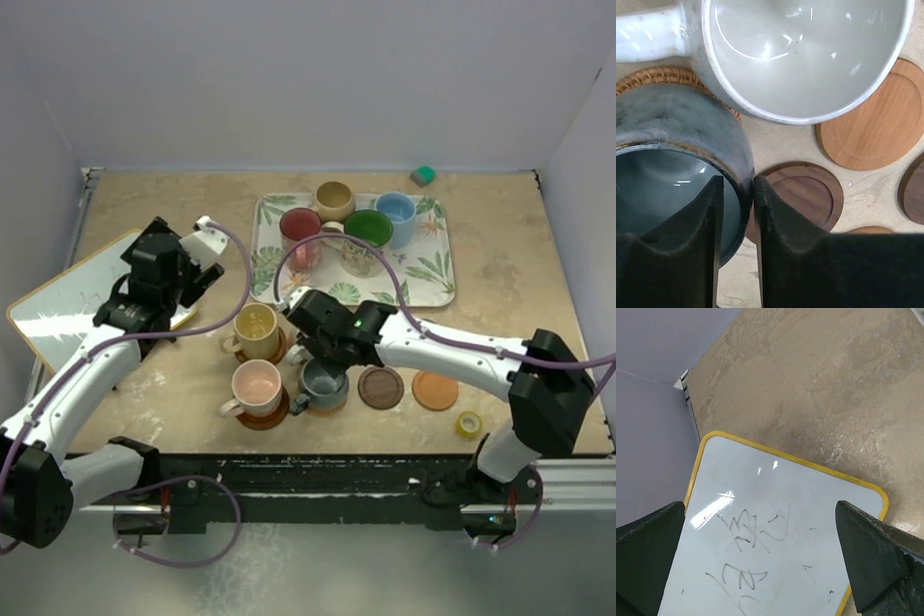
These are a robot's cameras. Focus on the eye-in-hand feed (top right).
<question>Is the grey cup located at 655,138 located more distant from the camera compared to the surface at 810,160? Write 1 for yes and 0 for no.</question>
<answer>0</answer>
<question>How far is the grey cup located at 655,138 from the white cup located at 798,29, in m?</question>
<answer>Around 0.119 metres, point to point.</answer>
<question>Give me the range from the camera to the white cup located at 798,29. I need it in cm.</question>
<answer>18.8 centimetres, roughly.</answer>
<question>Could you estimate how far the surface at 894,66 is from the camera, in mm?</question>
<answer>217 millimetres, roughly.</answer>
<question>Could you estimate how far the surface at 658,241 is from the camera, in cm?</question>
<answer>Looks like 7.1 centimetres.</answer>
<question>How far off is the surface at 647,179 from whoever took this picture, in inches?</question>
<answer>Maybe 7.5 inches.</answer>
